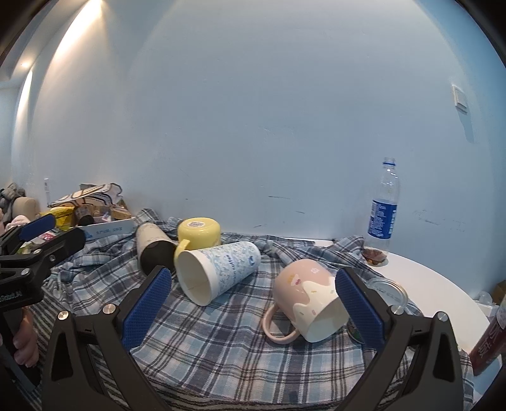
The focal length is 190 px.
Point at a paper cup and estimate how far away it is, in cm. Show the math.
Location: (221, 269)
Opposite edges: (215, 246), (223, 293)
Size in pixels = √((223 − 215)² + (293 − 246)²) = 48 px
Real size ≈ 7.1 cm
Depth = focal length × real size ÷ size in pixels = 190 × 7.1 ÷ 48 = 28.1 cm
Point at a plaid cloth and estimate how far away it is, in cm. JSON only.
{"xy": [221, 341], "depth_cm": 20.1}
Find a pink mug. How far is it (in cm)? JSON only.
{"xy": [308, 300], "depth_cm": 19.0}
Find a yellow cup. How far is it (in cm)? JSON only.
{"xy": [199, 232], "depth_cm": 33.5}
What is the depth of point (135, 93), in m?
0.486
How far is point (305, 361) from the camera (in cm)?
16.9
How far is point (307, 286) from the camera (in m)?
0.204
